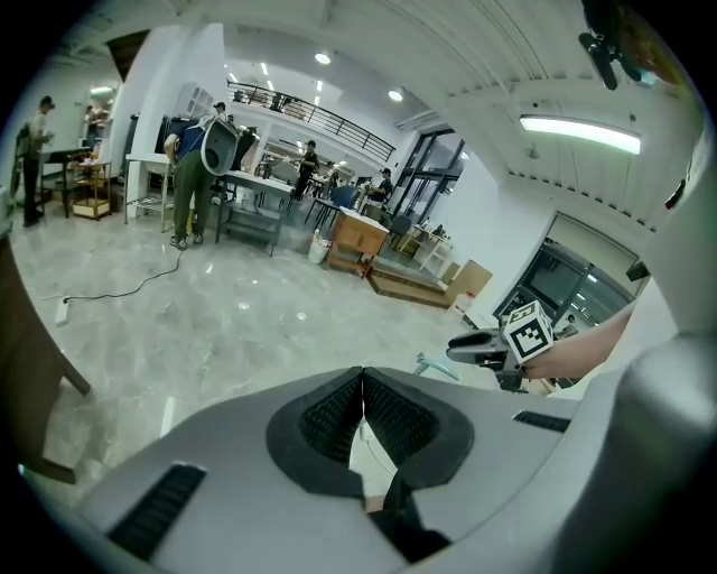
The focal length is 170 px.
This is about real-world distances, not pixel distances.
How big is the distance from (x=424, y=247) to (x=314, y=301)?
3310mm

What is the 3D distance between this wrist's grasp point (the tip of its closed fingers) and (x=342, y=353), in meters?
1.14

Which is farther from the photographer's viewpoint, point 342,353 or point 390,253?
point 390,253

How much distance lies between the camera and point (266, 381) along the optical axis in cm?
75.7

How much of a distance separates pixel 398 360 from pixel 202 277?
175.9 cm

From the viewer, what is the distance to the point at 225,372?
678 mm

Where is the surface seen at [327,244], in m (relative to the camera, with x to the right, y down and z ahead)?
(-0.415, -0.539, 2.102)

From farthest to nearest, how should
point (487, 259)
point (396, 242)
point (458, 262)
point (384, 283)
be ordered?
point (396, 242) → point (458, 262) → point (487, 259) → point (384, 283)

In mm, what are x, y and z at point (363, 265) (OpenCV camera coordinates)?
(51, -333, 2547)

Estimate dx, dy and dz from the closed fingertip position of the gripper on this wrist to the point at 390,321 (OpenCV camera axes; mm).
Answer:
(322, 320, 1695)

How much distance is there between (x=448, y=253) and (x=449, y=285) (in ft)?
2.70

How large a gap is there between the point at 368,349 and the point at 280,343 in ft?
2.19

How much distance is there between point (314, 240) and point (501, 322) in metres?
2.10

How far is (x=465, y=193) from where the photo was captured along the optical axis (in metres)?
3.41

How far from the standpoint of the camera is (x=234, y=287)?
3.861 ft

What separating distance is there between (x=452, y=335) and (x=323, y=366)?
193.5 cm

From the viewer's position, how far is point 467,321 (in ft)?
9.61

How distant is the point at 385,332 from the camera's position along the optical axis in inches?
63.18

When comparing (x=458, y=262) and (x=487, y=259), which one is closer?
(x=487, y=259)

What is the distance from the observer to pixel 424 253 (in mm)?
3963

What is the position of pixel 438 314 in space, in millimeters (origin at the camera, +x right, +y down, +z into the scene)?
(1277, 448, 2593)

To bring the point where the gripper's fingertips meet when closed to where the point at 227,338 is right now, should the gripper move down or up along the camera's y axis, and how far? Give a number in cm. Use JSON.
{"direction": "down", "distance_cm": 25.1}

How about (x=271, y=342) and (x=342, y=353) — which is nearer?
(x=271, y=342)

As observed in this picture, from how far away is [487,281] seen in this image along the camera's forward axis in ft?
8.91

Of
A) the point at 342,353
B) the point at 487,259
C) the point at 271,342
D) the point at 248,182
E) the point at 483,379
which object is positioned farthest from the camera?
the point at 487,259

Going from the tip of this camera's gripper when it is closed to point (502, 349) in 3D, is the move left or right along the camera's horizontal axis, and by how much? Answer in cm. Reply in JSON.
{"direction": "right", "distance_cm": 23.9}

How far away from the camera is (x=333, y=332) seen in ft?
4.28
